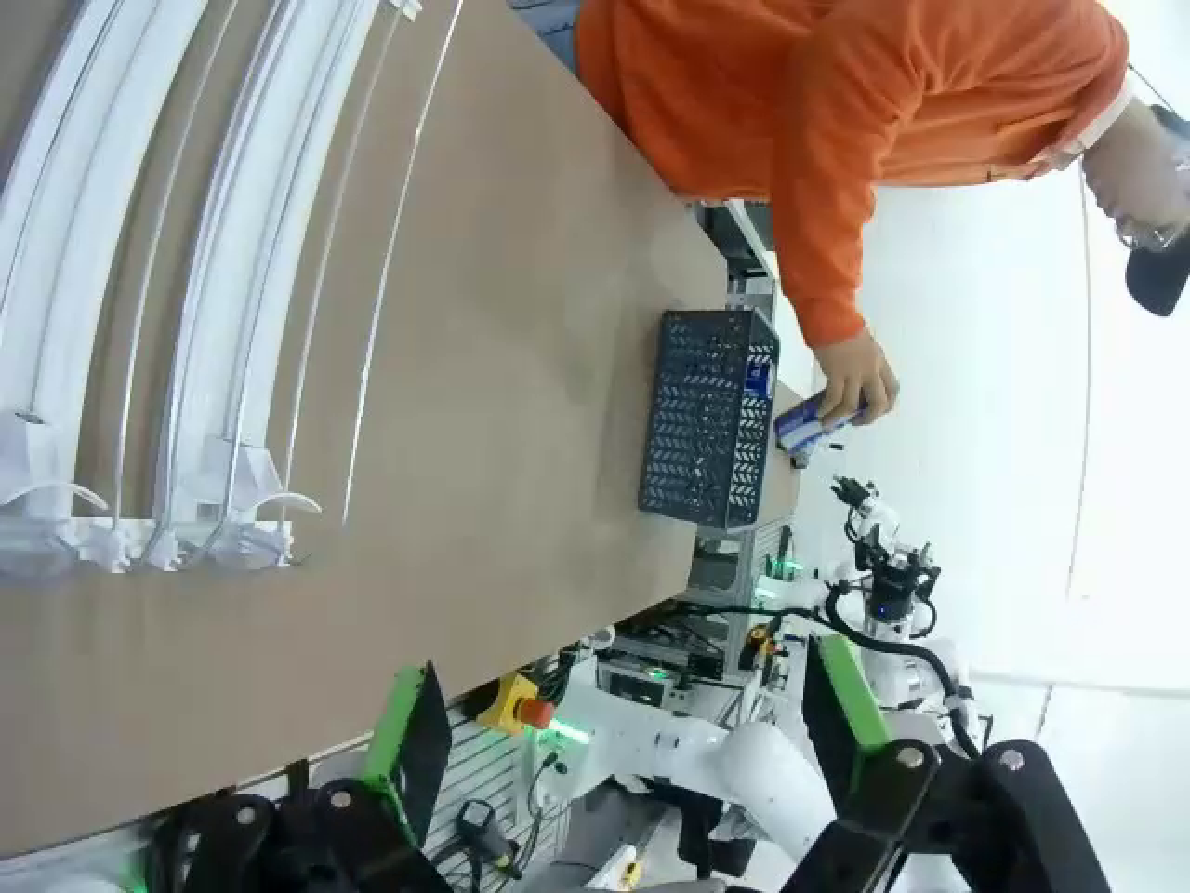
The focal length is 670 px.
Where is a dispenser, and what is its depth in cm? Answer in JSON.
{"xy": [231, 279], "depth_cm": 30.3}
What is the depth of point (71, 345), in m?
0.23
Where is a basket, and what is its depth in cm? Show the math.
Location: (707, 419)
Opposite edges: (697, 524), (723, 311)
Size in the image = sqrt((723 - 697)^2 + (524 - 311)^2) = 215 px
True size: about 27.9 cm
Depth = focal length * true size / size in the image = 670 * 27.9 / 215 = 86.9 cm
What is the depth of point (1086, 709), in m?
3.58
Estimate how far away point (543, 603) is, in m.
0.69
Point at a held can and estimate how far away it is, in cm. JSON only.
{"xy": [809, 425], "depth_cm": 73.6}
